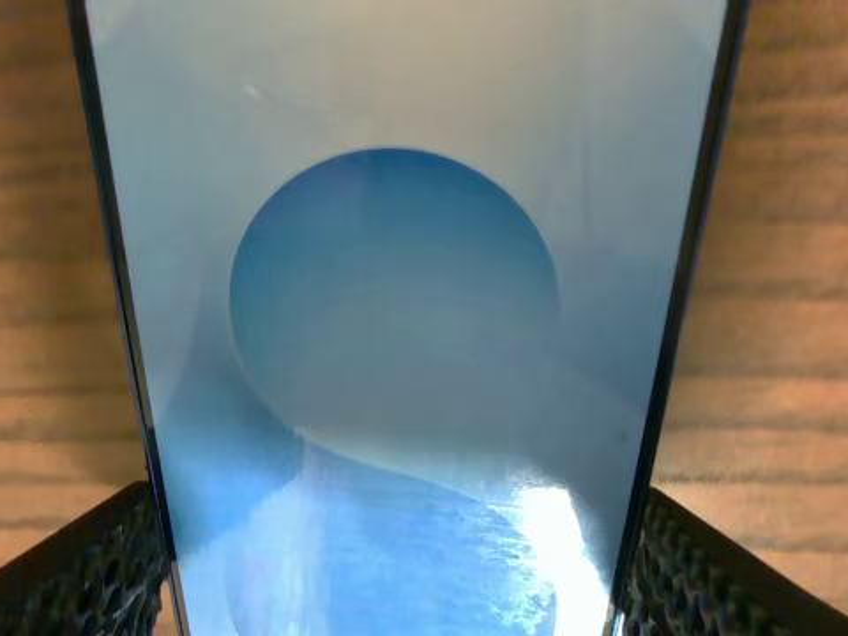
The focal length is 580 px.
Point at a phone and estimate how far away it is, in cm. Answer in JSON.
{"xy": [405, 174], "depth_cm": 7.3}
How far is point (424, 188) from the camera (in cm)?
7.3
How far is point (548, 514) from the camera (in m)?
0.089
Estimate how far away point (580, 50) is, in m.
0.067
